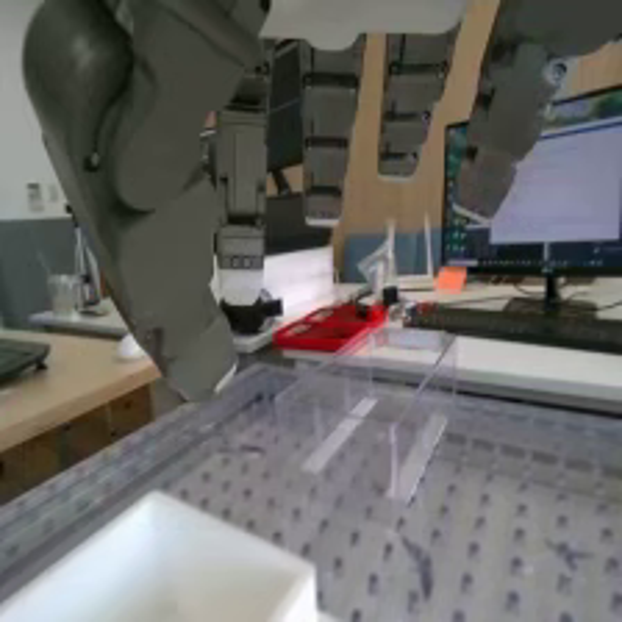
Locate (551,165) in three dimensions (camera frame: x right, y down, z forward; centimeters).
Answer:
(57.6, -26.6, 92.1)

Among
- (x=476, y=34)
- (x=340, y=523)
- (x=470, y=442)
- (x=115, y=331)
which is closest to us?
(x=340, y=523)

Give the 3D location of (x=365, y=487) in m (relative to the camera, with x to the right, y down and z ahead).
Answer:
(0.045, 0.120, 0.341)

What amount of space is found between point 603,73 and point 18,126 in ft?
13.029

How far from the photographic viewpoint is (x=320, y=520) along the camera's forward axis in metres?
0.309

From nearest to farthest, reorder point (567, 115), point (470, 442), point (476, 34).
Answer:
1. point (470, 442)
2. point (567, 115)
3. point (476, 34)

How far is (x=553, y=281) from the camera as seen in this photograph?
0.950 m

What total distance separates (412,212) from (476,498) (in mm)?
2675

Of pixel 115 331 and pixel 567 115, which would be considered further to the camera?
pixel 115 331

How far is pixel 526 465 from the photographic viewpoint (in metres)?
0.350

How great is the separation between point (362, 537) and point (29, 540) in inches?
12.49

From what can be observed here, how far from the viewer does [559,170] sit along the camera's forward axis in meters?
0.910

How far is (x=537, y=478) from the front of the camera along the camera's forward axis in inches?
13.07

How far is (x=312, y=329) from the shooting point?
1011mm

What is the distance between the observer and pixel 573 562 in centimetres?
25.3

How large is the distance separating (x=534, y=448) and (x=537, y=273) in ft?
2.243

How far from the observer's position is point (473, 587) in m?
0.242

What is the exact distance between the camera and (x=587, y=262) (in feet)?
2.888

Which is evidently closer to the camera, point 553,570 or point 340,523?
point 553,570

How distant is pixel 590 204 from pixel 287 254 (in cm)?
88.5

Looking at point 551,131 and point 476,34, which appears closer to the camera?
point 551,131

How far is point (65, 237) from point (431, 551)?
2348 mm

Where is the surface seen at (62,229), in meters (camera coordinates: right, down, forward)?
(-1.377, -0.332, 2.058)
